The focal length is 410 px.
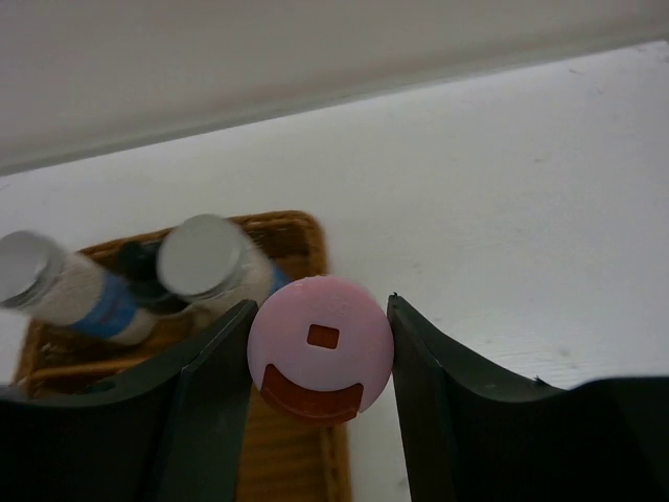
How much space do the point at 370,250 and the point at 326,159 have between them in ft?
0.44

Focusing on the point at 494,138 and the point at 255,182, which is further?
the point at 255,182

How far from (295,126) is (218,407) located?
47.4 centimetres

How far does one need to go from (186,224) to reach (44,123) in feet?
1.43

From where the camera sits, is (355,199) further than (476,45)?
No

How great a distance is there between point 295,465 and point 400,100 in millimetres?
420

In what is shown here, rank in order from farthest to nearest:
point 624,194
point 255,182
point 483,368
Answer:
point 255,182
point 624,194
point 483,368

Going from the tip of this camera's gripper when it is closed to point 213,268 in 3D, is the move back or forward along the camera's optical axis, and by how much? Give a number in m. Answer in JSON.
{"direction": "forward", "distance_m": 0.112}

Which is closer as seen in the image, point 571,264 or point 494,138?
point 571,264

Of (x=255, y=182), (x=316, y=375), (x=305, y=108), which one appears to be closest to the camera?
(x=316, y=375)

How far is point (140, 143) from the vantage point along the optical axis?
0.57 m

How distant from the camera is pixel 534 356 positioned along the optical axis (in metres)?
0.35

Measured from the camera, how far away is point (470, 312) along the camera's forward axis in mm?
377

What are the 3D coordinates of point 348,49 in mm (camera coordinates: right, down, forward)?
(15, -245, 490)

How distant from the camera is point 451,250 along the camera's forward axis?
0.41 meters

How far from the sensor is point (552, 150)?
43.8 cm

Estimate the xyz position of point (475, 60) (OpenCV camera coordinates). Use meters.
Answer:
(0.174, -0.244, 0.512)

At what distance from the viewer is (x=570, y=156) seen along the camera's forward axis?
1.414ft

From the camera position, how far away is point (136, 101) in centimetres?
53.6

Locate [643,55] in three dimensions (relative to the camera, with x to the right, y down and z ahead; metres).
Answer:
(0.358, -0.232, 0.474)

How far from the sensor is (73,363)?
413mm

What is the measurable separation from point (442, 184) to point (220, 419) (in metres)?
0.39

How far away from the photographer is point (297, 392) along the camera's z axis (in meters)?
0.11

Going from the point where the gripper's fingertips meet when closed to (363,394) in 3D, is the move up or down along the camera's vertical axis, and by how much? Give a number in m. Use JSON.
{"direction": "down", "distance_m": 0.019}

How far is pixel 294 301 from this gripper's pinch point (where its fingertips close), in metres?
0.03

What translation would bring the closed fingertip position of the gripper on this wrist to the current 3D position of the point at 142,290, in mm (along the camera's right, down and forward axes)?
(-142, 8, 161)

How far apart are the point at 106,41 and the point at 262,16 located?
17.8 centimetres
